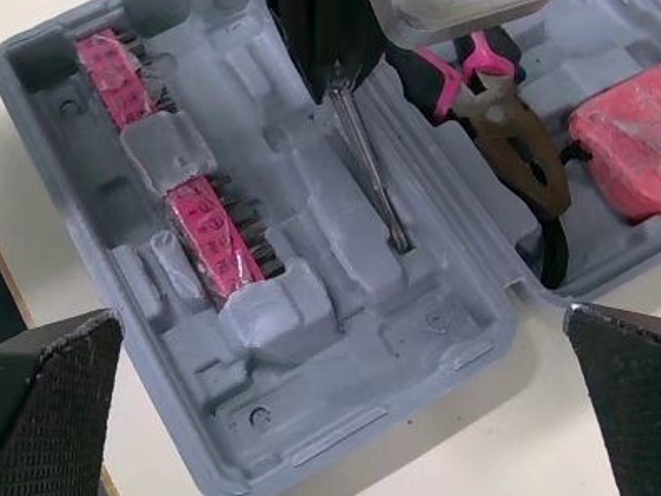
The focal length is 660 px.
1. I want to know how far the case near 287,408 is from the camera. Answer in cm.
21.5 cm.
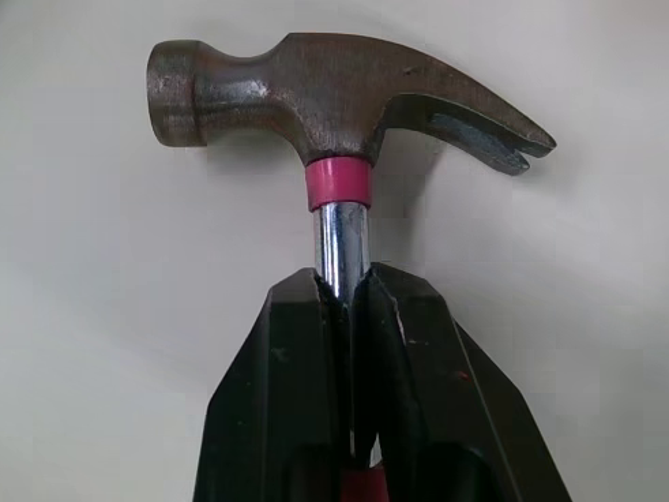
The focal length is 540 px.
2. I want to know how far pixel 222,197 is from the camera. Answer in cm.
11.1 cm.
